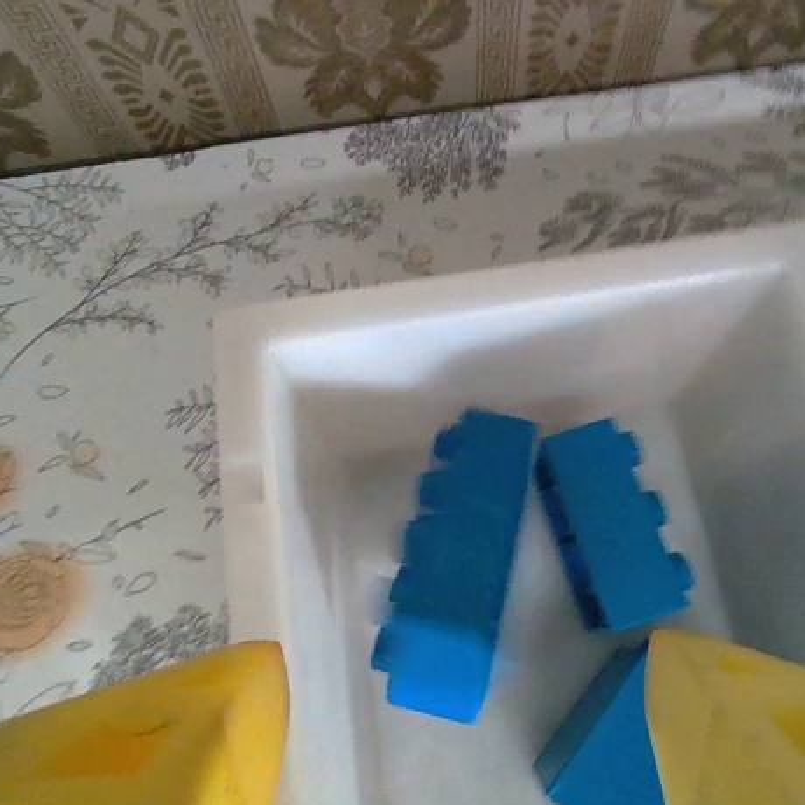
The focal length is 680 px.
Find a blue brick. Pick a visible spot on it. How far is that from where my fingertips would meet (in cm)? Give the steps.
Where the fingertips would meet: pixel (467, 670), depth ≈ 9.4 cm
Blue brick: pixel (629, 581), depth ≈ 15.6 cm
Ahead = object depth - fingertip depth = 15.6 - 9.4 = 6.2 cm
Right of the fingertips ≈ 3.8 cm
Down from the fingertips ≈ 0.2 cm
Distance = √(ahead² + right² + down²) = √(6.2² + 3.8² + 0.2²) = 7.3 cm
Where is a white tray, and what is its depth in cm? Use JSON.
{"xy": [721, 345], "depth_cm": 15.4}
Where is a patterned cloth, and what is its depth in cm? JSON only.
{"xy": [56, 296], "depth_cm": 21.8}
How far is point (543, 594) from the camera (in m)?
0.19
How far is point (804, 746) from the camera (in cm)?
7.3
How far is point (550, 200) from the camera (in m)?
0.23
